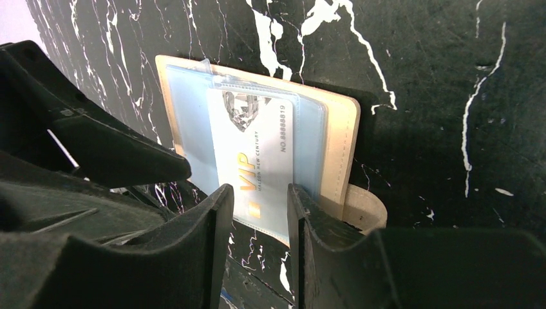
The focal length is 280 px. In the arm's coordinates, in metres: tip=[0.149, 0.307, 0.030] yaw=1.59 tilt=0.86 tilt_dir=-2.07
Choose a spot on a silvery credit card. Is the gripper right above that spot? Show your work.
Silvery credit card: at (251, 118)
Where the gripper would land: (272, 182)
Error right in the picture ≈ -0.013 m
Error up in the picture ≈ 0.034 m
Picture right, in the arm's axes = (cos(yaw), sin(yaw)) = (cos(1.59), sin(1.59)) = (-0.019, 1.000)
Picture up, in the arm's axes = (-sin(yaw), cos(yaw)) = (-1.000, -0.019)
Move = error right × picture right + error up × picture up = -0.013 × (-0.019, 1.000) + 0.034 × (-1.000, -0.019) = (-0.034, -0.014) m
New position = tip + move = (0.149, 0.307) + (-0.034, -0.014) = (0.115, 0.293) m
Distance to move = √((-0.034)² + (-0.014)²) = 0.037 m
Lined up (within 0.02 m)? 0.037 ≥ 0.02, so no
